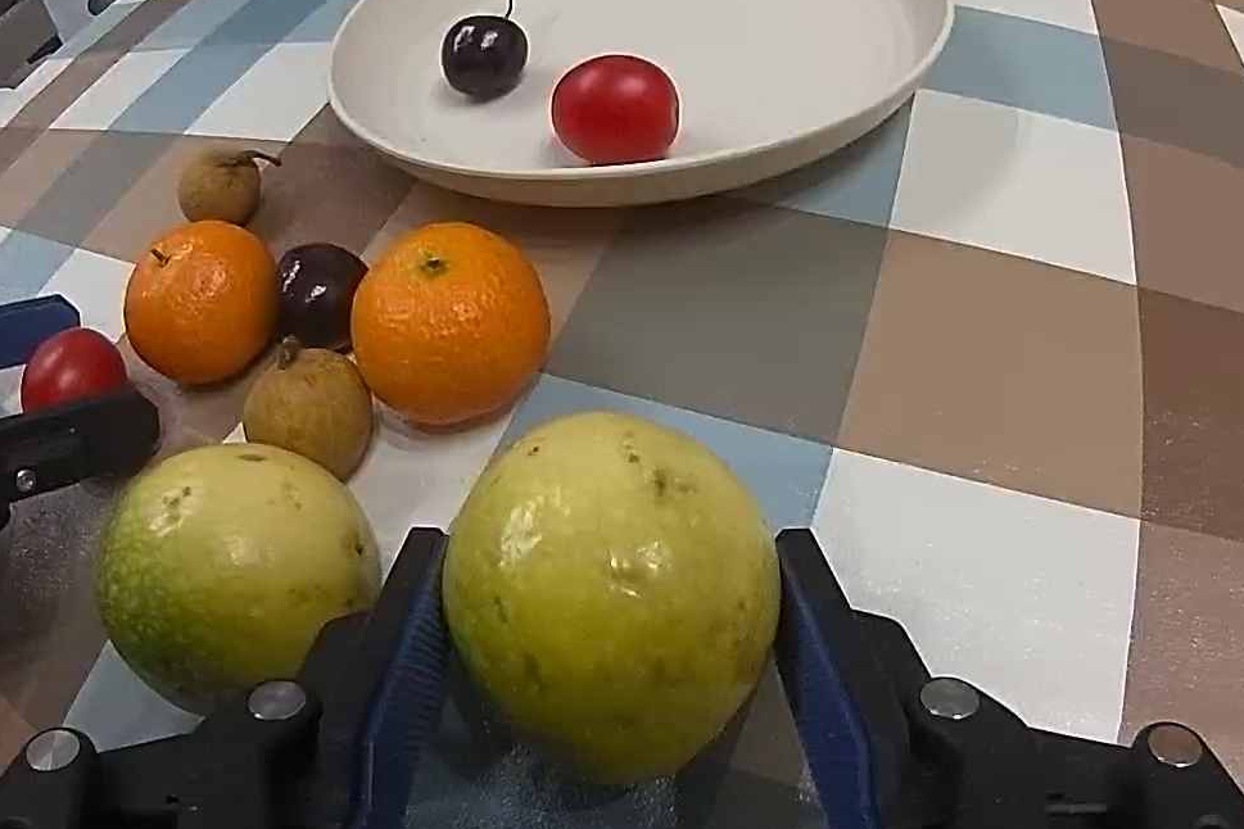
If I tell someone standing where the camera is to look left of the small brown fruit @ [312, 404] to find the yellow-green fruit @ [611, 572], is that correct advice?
No
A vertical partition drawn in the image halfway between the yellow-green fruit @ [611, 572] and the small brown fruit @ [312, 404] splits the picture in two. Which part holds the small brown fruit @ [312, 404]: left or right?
Left
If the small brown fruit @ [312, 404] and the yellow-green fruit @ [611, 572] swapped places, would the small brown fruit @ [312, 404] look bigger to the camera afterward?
Yes
